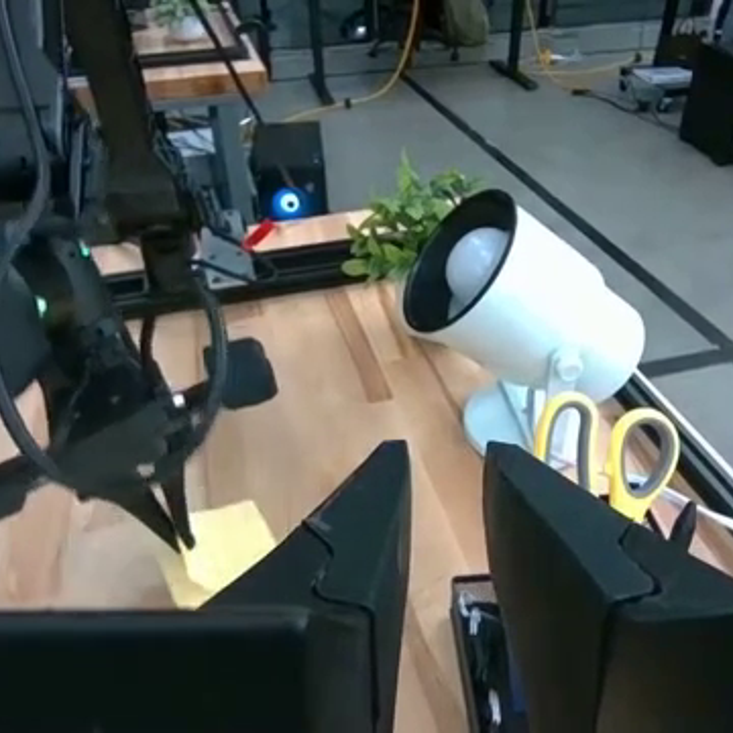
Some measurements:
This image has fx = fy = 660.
Input: How far forward, along the gripper's axis, is the yellow-handled scissors from the tips of the jaws?
Output: 21.4 centimetres
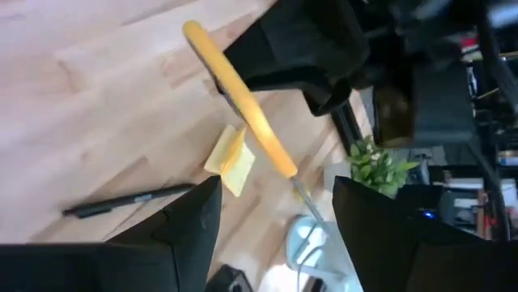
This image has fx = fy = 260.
Input: How far forward, along the gripper's axis, is the black pen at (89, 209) from the tips of the jaws?
Output: 11.9 centimetres
